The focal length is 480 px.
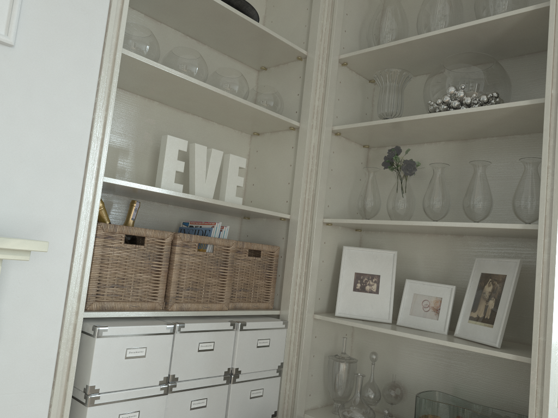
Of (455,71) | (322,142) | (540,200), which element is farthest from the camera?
(322,142)

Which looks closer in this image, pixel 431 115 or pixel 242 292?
pixel 431 115

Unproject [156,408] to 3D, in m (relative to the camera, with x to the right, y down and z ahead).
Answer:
(-0.38, 0.63, 1.52)

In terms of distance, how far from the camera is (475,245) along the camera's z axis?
6.41 feet

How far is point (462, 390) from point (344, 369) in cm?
47

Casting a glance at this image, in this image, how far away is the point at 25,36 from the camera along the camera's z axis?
126 cm

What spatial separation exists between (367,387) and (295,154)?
1050mm

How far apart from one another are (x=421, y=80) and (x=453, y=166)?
0.45 metres

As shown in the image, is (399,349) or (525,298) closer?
(525,298)

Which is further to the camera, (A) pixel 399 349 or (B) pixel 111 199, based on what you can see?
(A) pixel 399 349

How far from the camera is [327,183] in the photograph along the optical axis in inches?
84.1

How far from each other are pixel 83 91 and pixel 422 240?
147cm

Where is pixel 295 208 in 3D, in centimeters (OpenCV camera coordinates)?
(7, 0, 206)

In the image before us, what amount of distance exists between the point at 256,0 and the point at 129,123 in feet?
3.20

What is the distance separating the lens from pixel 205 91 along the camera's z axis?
1786 millimetres

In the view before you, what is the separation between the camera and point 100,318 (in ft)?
5.03

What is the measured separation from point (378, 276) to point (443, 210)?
395mm

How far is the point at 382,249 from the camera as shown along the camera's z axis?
2240mm

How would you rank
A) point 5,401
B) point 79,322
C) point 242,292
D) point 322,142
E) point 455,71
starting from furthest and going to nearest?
1. point 322,142
2. point 242,292
3. point 455,71
4. point 79,322
5. point 5,401

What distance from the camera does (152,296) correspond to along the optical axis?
164 cm

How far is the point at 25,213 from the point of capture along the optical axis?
126 centimetres

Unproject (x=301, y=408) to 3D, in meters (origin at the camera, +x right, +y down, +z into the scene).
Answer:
(0.09, 0.82, 1.99)

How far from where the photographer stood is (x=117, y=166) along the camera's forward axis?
186 centimetres
